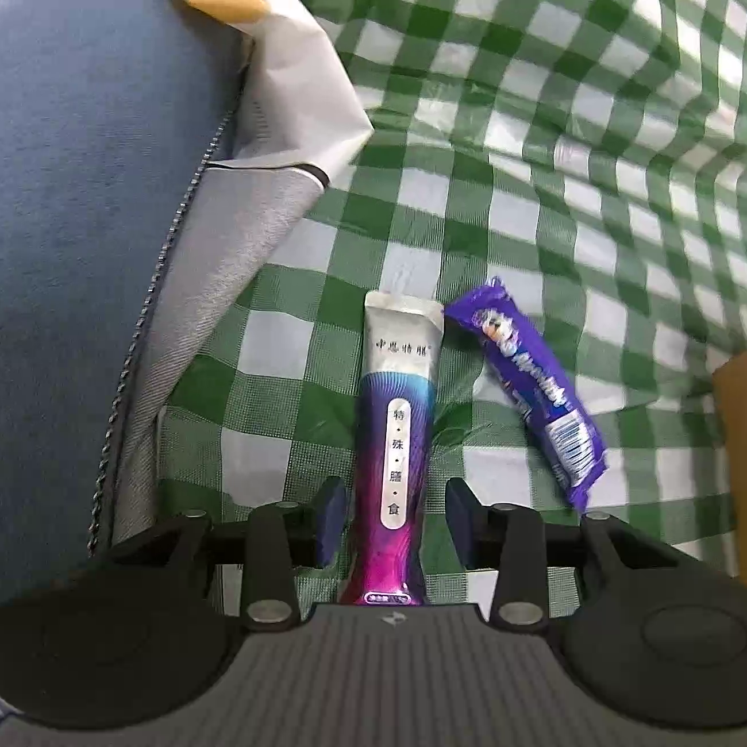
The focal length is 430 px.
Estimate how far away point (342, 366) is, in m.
0.200
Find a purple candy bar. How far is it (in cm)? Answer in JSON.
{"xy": [530, 391], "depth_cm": 19.5}
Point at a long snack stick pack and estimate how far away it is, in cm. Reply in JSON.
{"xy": [396, 437], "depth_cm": 16.4}
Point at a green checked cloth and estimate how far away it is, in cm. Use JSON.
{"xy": [610, 190], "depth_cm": 30.1}
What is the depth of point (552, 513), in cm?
19.2
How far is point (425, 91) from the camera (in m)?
0.284
